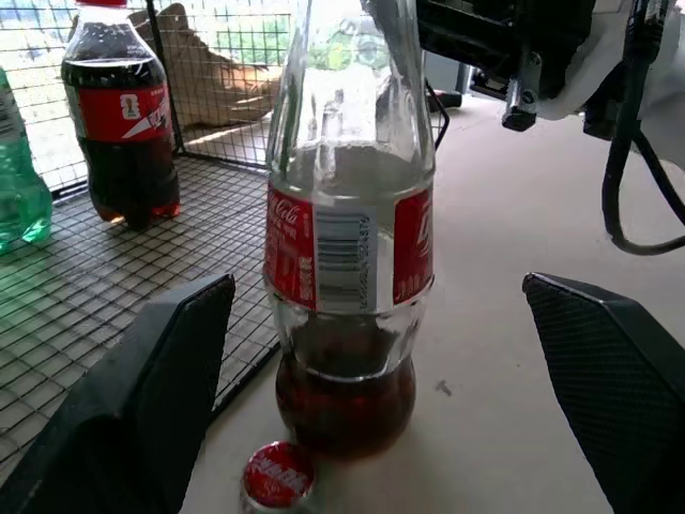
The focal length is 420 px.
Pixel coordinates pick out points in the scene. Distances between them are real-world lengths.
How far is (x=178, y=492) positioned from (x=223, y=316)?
0.034 meters

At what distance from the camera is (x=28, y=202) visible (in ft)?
0.863

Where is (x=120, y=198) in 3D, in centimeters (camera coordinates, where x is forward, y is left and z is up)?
(28.2, 14.9, 4.0)

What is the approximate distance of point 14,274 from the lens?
24.3 cm

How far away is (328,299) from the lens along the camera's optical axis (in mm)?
123

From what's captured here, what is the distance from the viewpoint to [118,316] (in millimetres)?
217

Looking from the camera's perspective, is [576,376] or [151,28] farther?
[151,28]

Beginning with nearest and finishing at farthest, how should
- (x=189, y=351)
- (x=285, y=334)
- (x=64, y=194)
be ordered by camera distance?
(x=189, y=351), (x=285, y=334), (x=64, y=194)

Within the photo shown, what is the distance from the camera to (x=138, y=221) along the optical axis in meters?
0.294

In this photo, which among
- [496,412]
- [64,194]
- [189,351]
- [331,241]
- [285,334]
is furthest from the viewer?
[64,194]

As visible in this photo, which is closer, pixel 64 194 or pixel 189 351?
pixel 189 351

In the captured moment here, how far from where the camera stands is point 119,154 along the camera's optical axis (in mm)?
266

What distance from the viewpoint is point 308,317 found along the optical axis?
0.131 meters

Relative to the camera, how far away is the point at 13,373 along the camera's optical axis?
0.184m

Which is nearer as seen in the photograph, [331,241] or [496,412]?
[331,241]

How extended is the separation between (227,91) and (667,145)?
0.450 metres

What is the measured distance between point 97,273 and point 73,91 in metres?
0.110

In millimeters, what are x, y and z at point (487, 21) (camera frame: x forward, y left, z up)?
(175, -62, 100)

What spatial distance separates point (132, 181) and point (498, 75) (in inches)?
9.10

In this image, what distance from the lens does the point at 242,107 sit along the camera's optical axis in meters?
0.533

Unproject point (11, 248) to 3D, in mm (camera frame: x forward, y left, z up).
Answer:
(264, 210, 5)

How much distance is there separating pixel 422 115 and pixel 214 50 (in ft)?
1.491

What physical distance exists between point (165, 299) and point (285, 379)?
0.090 meters
